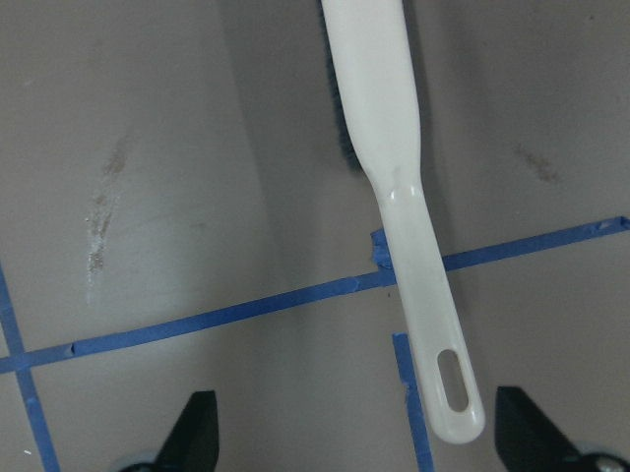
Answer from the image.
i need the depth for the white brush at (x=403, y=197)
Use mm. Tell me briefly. From where the picture was taken, the white brush at (x=403, y=197) is about 224 mm away.
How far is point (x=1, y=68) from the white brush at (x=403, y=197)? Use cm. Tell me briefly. The straight-line distance between point (x=1, y=68) and the white brush at (x=403, y=197) is 25.2 cm.
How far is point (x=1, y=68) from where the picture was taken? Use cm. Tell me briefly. In camera coordinates, point (x=1, y=68) has a depth of 27.4 cm.
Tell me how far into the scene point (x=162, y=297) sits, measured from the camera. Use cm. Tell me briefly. Point (x=162, y=297) lies at roughly 28.9 cm from the camera.
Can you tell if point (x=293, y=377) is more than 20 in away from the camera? No.
